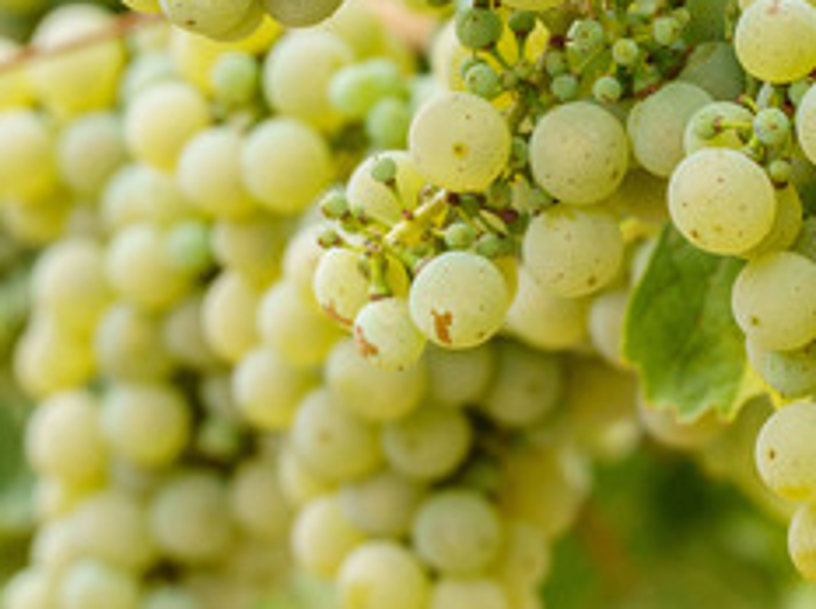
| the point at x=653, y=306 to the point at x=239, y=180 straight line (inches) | 3.3 |
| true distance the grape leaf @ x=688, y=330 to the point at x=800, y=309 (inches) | 1.6 |
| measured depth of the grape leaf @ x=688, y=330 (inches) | 14.3 |
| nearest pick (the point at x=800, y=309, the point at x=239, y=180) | point at x=800, y=309 |
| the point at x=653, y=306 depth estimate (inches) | 14.2 |
